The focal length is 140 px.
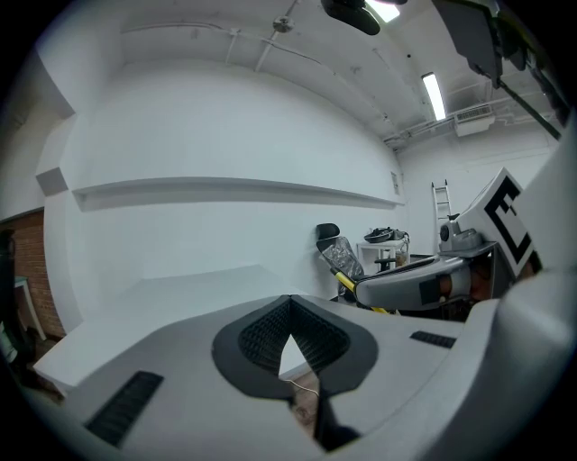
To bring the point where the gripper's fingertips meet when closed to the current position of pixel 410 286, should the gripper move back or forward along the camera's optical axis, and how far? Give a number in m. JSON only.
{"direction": "back", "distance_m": 0.024}

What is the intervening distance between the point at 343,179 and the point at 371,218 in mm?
1044

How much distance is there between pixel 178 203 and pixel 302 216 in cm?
116.5

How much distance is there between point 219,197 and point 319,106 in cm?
188.5

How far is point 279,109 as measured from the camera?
1.212 meters

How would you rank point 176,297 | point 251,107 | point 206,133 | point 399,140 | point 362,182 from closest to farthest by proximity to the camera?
1. point 176,297
2. point 206,133
3. point 251,107
4. point 362,182
5. point 399,140

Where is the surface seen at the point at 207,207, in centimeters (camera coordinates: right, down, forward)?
(-66.0, -18.4, 101.0)

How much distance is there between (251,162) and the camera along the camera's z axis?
1.055 metres

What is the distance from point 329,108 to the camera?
1643mm

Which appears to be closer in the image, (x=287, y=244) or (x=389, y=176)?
(x=287, y=244)

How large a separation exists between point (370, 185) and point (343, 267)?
1.537 m

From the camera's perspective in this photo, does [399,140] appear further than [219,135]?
Yes

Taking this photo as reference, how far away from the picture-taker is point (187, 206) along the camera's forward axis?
0.932 meters

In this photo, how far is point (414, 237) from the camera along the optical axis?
2844 millimetres

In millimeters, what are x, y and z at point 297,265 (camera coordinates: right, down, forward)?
(98, 370, 1394)

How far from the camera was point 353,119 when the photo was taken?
1977 mm

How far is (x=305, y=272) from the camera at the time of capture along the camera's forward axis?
1.434m

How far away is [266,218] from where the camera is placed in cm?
125.4

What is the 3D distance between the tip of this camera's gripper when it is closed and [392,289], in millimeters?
85

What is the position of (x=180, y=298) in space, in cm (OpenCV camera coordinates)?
(-55.2, 35.2, 54.5)

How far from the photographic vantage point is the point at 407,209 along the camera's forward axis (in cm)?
295.3

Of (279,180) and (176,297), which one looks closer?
(176,297)

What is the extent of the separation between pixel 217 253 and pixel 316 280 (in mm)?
1100

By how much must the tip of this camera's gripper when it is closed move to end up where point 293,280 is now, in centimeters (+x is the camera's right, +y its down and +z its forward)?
(4.2, 47.2, 125.0)

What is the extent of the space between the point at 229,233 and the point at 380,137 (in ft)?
12.348

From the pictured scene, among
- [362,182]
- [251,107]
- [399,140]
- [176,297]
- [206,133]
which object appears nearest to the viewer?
[176,297]

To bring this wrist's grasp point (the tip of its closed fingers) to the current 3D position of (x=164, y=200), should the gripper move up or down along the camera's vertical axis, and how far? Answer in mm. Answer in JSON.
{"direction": "up", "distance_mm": 287}
